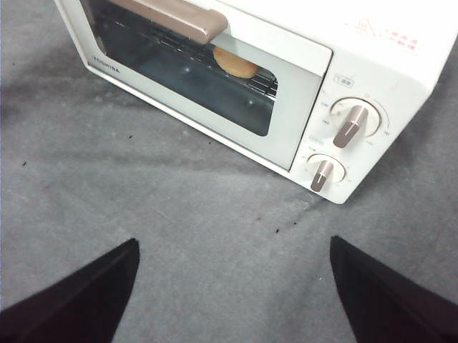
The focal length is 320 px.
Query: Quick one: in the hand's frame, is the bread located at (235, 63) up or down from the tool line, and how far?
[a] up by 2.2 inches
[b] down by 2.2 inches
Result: a
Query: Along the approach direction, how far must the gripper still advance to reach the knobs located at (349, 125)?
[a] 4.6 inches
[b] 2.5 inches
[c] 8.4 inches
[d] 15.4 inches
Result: a
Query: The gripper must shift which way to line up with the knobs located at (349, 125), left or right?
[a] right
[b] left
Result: a
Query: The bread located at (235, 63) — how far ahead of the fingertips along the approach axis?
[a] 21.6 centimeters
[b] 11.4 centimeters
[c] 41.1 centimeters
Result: a
